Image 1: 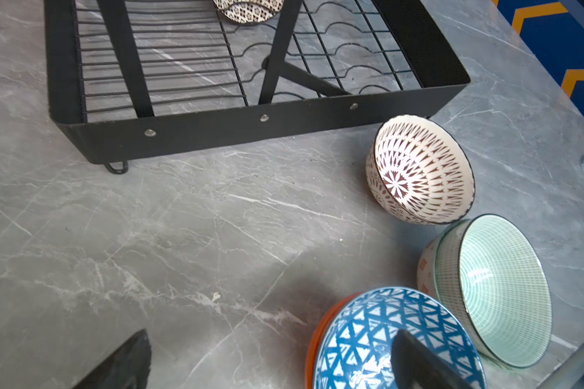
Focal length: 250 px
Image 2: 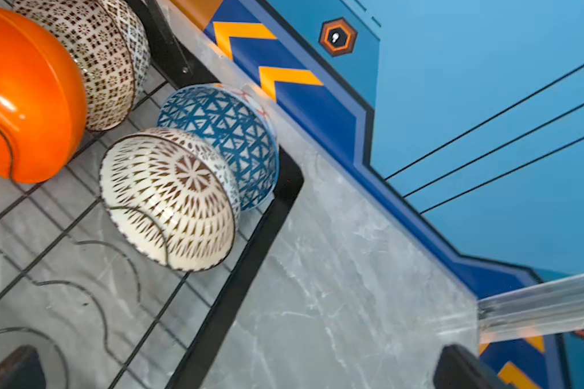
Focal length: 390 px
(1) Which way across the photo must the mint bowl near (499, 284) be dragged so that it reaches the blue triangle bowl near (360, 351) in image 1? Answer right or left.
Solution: left
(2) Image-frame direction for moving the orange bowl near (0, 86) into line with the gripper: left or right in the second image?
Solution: right
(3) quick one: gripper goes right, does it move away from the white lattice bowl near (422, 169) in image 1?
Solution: no
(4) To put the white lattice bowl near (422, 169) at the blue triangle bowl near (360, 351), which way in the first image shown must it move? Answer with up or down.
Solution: down
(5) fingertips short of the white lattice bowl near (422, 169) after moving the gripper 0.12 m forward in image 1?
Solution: yes
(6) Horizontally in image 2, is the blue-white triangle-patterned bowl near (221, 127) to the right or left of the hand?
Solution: left
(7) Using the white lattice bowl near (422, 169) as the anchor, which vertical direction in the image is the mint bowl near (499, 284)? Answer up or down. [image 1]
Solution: down
